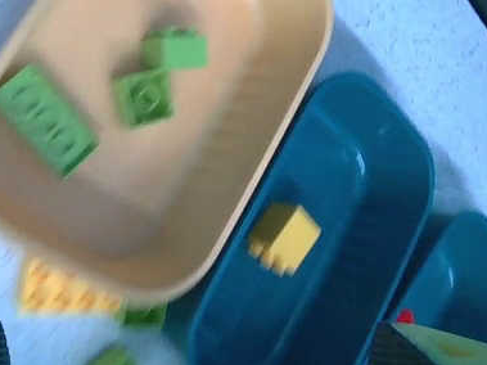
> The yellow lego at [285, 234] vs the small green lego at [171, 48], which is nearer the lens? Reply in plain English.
In the depth comparison of the yellow lego at [285, 234] and the small green lego at [171, 48], the closer one is the small green lego.
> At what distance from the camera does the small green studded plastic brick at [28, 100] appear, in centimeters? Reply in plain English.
The estimated depth of the small green studded plastic brick at [28, 100] from the camera is 28.6 centimeters.
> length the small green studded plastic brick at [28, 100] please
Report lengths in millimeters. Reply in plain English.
The physical length of the small green studded plastic brick at [28, 100] comes to roughly 62 millimeters.
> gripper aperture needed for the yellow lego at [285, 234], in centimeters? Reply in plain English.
Side to side, the width of the yellow lego at [285, 234] is about 4.3 centimeters.
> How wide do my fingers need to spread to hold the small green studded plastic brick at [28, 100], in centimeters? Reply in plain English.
The breadth of the small green studded plastic brick at [28, 100] is about 3.3 centimeters.
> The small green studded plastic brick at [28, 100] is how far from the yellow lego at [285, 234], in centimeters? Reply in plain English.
The Euclidean distance from the yellow lego at [285, 234] to the small green studded plastic brick at [28, 100] measures 20.3 centimeters.
